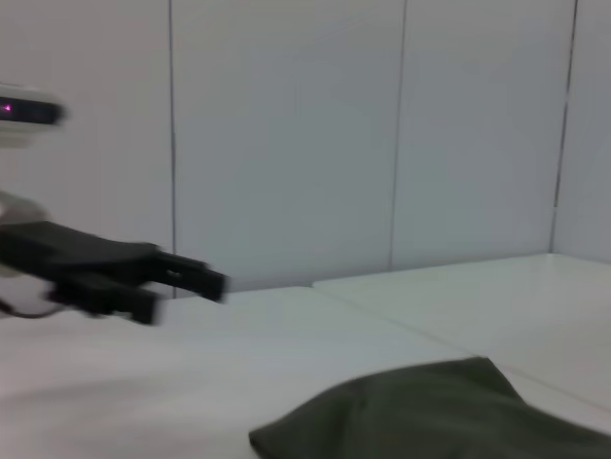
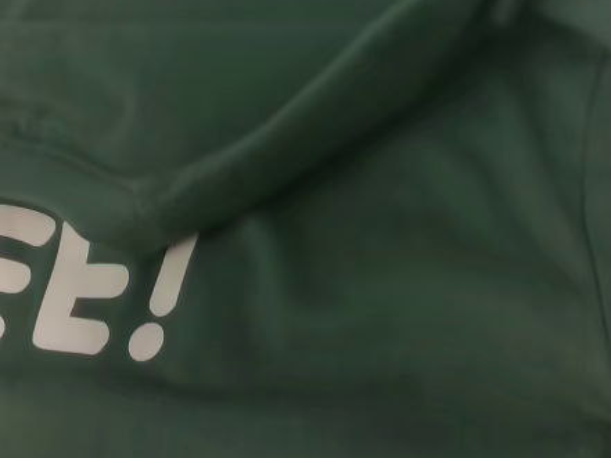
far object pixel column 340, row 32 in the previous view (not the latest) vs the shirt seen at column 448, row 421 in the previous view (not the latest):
Pixel column 340, row 32 in the previous view (not the latest).
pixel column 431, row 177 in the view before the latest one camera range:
111 cm.
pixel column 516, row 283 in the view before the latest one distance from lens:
103 cm.
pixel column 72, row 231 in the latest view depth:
31 cm.
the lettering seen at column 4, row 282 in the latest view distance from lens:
31 cm.
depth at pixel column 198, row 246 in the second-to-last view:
91 cm.
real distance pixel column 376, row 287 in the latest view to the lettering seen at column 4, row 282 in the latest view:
14 cm.
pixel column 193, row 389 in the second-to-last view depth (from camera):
56 cm.
